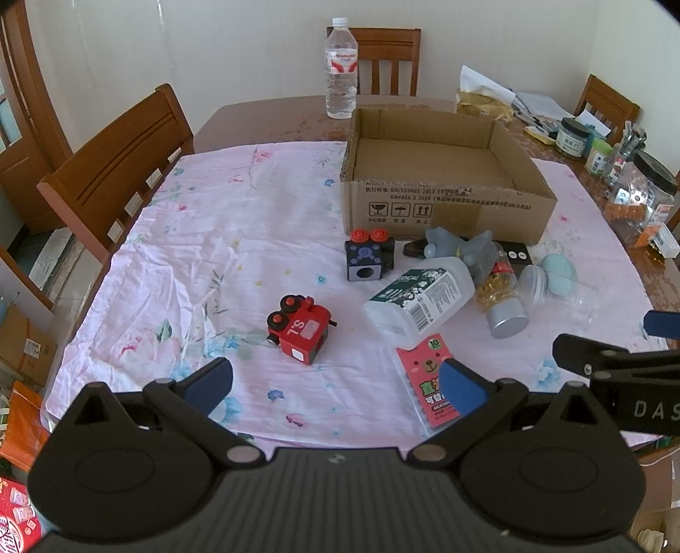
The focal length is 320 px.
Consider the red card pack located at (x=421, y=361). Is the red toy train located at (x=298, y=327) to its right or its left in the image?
left

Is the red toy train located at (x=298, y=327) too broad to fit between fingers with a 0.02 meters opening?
yes

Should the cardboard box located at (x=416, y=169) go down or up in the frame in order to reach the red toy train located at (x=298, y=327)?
down

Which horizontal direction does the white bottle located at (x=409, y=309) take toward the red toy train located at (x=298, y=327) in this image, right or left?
left

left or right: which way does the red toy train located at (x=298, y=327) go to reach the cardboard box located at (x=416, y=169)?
right

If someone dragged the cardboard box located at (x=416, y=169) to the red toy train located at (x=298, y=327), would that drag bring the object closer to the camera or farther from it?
closer

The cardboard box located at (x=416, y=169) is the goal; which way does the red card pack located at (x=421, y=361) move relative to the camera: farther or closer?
farther

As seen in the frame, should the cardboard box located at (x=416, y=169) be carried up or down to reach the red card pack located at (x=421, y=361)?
down

